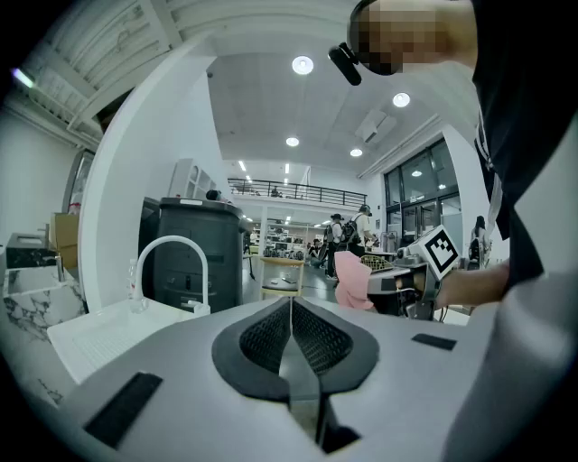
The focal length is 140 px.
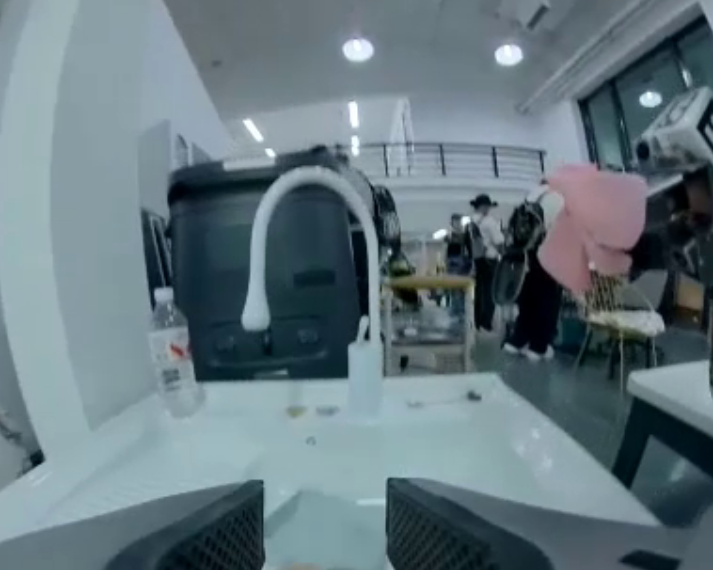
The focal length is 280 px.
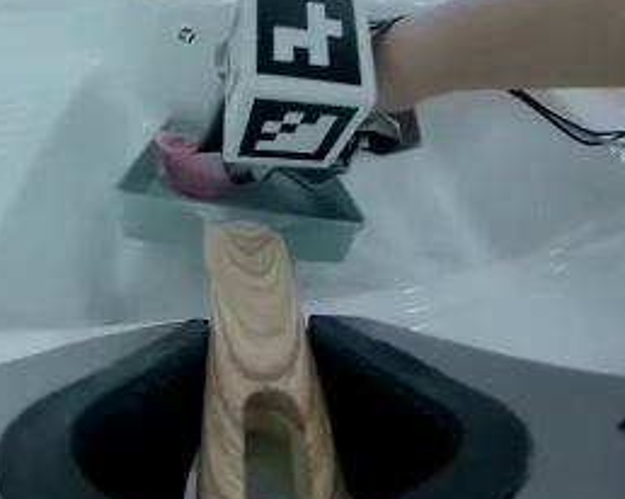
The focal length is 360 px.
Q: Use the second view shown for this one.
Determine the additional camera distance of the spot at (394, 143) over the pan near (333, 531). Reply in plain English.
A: Subtracting the depth of the pan near (333, 531) from that of the spot at (394, 143) gives 18 ft.
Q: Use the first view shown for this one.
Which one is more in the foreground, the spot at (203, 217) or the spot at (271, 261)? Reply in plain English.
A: Between the spot at (271, 261) and the spot at (203, 217), the nearer to the camera turns out to be the spot at (203, 217).
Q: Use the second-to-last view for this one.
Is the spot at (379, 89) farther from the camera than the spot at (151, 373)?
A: Yep.
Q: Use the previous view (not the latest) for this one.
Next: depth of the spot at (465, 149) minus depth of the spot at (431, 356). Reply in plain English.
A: Along the viewing axis, the spot at (465, 149) lies beyond the spot at (431, 356) by 16 ft.
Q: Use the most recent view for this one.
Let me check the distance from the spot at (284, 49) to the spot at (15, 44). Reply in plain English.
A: The spot at (284, 49) and the spot at (15, 44) are 1 ft apart.
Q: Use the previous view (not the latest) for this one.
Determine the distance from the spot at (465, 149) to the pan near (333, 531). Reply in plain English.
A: The pan near (333, 531) lies at a distance from the spot at (465, 149) of about 23 ft.
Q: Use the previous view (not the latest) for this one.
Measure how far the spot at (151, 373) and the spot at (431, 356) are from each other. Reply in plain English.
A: From the spot at (151, 373) to the spot at (431, 356) it is 4 ft.
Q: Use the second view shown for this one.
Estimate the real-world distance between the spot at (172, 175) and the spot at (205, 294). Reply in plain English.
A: Between the spot at (172, 175) and the spot at (205, 294), the distance is 1 ft.
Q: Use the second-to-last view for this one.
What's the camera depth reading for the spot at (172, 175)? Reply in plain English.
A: The spot at (172, 175) has a depth from the camera of 2 ft.
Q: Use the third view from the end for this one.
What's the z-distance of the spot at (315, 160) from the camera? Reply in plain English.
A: Looking through the camera, the spot at (315, 160) is about 19 ft away.
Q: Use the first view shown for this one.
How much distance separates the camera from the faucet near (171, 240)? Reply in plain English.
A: The distance between the camera and the faucet near (171, 240) comes out to 1 ft.
